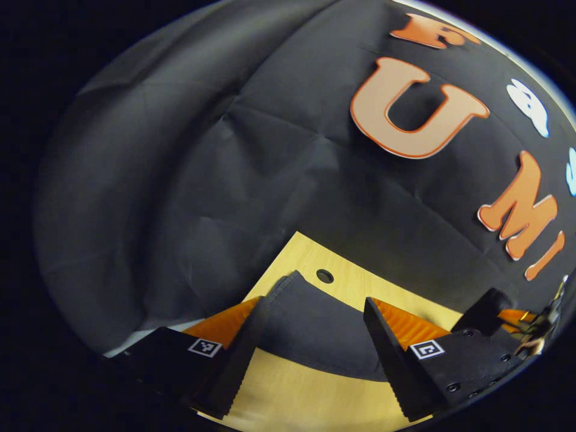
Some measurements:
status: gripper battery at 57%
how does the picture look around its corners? the corners go dark, like a round fisheye lens view.
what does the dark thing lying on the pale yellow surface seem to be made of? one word fabric
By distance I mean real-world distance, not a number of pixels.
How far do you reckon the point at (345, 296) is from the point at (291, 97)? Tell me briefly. Roughly 59.8 cm in a straight line.
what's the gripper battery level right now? the gripper battery is at 57%.
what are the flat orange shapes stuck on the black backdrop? cut-out letters
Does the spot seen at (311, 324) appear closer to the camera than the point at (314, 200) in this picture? yes
